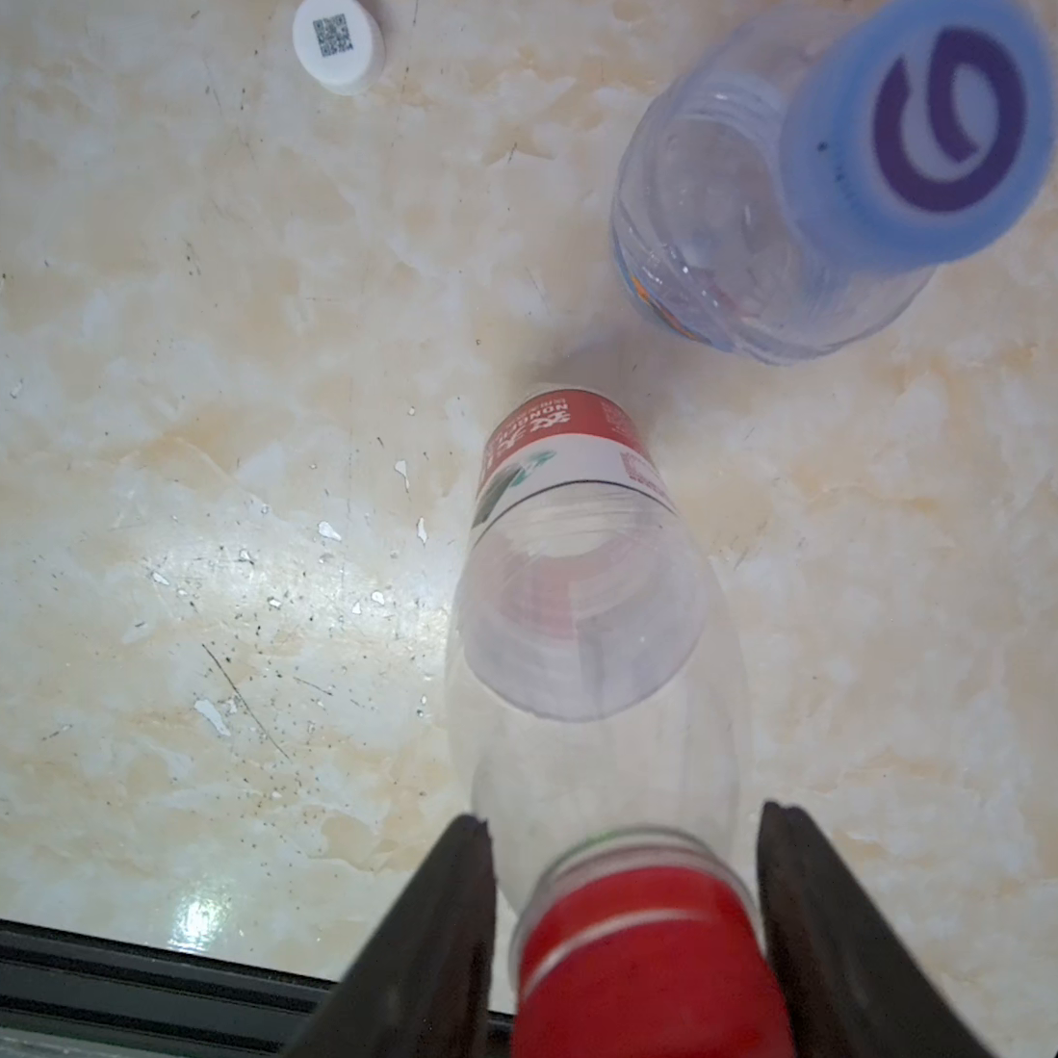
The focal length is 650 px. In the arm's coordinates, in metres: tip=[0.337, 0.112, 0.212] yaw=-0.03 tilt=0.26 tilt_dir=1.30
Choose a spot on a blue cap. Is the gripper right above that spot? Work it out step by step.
Blue cap: pixel (920, 125)
Going straight down, the gripper lands at: (601, 501)
Gap right in the image ~ 0.037 m
Gap up in the image ~ 0.093 m
Image right, in the arm's axes = (cos(yaw), sin(yaw)) = (cos(-0.03), sin(-0.03)) = (1.000, -0.030)
Image up, in the arm's axes = (-sin(yaw), cos(yaw)) = (0.030, 1.000)
Move = gap right * image right + gap up * image up = 0.037 * (1.000, -0.030) + 0.093 * (0.030, 1.000) = (0.040, 0.092) m
New position = tip + move = (0.337, 0.112) + (0.040, 0.092) = (0.377, 0.204) m
Length of the move = sqrt(0.040**2 + 0.092**2) = 0.100 m
Lined up (within 0.02 m)? 0.100 >= 0.02, so no
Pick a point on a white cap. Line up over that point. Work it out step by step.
White cap: pixel (336, 29)
Going straight down, the gripper lands at: (601, 501)
Gap right in the image ~ -0.095 m
Gap up in the image ~ 0.169 m
Image right, in the arm's axes = (cos(yaw), sin(yaw)) = (cos(-0.03), sin(-0.03)) = (1.000, -0.030)
Image up, in the arm's axes = (-sin(yaw), cos(yaw)) = (0.030, 1.000)
Move = gap right * image right + gap up * image up = -0.095 * (1.000, -0.030) + 0.169 * (0.030, 1.000) = (-0.090, 0.172) m
New position = tip + move = (0.337, 0.112) + (-0.090, 0.172) = (0.247, 0.284) m
Length of the move = sqrt((-0.090)**2 + 0.172**2) = 0.194 m
Lined up already (within 0.02 m)? 0.194 >= 0.02, so no
